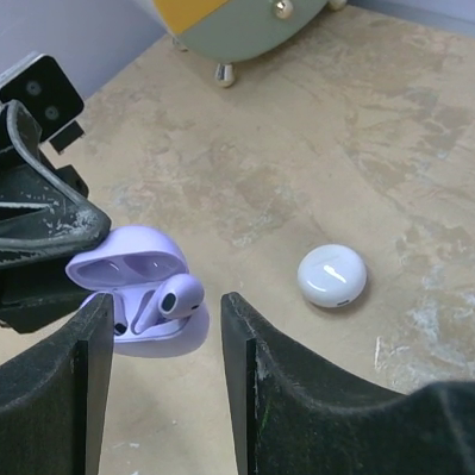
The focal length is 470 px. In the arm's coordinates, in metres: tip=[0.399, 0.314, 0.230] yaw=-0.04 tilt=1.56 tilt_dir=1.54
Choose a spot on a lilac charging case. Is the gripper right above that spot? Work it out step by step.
Lilac charging case: pixel (137, 256)
Going straight down, the gripper lands at: (167, 301)
Offset right in the image ~ -0.010 m
Offset up in the image ~ 0.018 m
Image right, in the arm's axes = (cos(yaw), sin(yaw)) = (cos(-0.04), sin(-0.04)) = (0.999, -0.040)
Image up, in the arm's axes = (-sin(yaw), cos(yaw)) = (0.040, 0.999)
Move = offset right * image right + offset up * image up = -0.010 * (0.999, -0.040) + 0.018 * (0.040, 0.999) = (-0.009, 0.018) m
Goal = tip + move = (0.399, 0.314) + (-0.009, 0.018) = (0.390, 0.332) m
Distance to move = sqrt((-0.009)**2 + 0.018**2) = 0.02012 m
Lined up (within 0.02 m)? 0.02012 >= 0.02, so no
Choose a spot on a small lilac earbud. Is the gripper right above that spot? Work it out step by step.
Small lilac earbud: pixel (180, 293)
Going straight down, the gripper lands at: (167, 301)
Offset right in the image ~ 0.006 m
Offset up in the image ~ -0.001 m
Image right, in the arm's axes = (cos(yaw), sin(yaw)) = (cos(-0.04), sin(-0.04)) = (0.999, -0.040)
Image up, in the arm's axes = (-sin(yaw), cos(yaw)) = (0.040, 0.999)
Move = offset right * image right + offset up * image up = 0.006 * (0.999, -0.040) + (-0.001) * (0.040, 0.999) = (0.006, -0.001) m
Goal = tip + move = (0.399, 0.314) + (0.006, -0.001) = (0.405, 0.313) m
Distance to move = sqrt(0.006**2 + (-0.001)**2) = 0.006 m
Lined up (within 0.02 m)? 0.006 < 0.02, so yes
